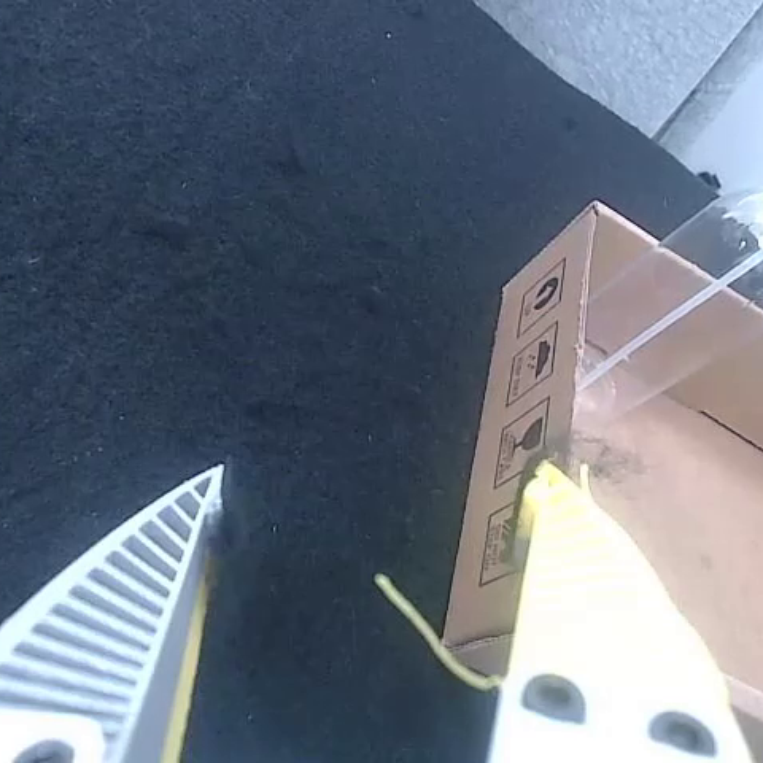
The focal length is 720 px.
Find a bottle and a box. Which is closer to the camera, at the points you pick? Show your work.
Bottle: pixel (762, 247), depth ≈ 20.5 cm
Box: pixel (719, 476), depth ≈ 29.6 cm
Depths: 20.5 < 29.6
Answer: bottle
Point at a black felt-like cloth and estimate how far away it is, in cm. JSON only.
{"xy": [147, 242], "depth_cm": 23.4}
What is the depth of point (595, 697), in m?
0.08
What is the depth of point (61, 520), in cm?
18.2
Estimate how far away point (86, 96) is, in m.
0.25
